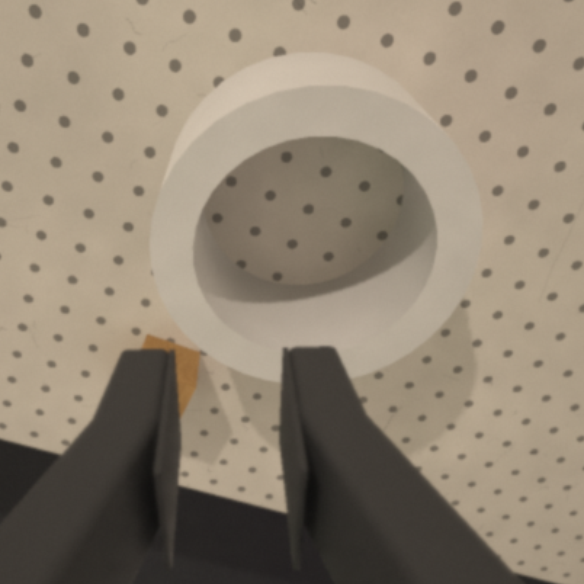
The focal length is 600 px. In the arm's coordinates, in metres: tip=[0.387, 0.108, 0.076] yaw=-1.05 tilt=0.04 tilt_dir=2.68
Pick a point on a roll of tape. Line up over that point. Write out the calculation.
Roll of tape: pixel (353, 301)
Where the gripper would land: (239, 154)
Gap right in the picture: about 0.043 m
Gap up in the picture: about -0.049 m
Picture right, in the arm's axes = (cos(yaw), sin(yaw)) = (cos(-1.05), sin(-1.05)) = (0.498, -0.867)
Picture up, in the arm's axes = (-sin(yaw), cos(yaw)) = (0.867, 0.498)
Move = gap right * picture right + gap up * picture up = 0.043 * (0.498, -0.867) + (-0.049) * (0.867, 0.498) = (-0.021, -0.062) m
Goal = tip + move = (0.387, 0.108) + (-0.021, -0.062) = (0.366, 0.046) m
Length of the move = sqrt((-0.021)^2 + (-0.062)^2) = 0.065 m
Already lined up (within 0.02 m)? 0.065 >= 0.02, so no
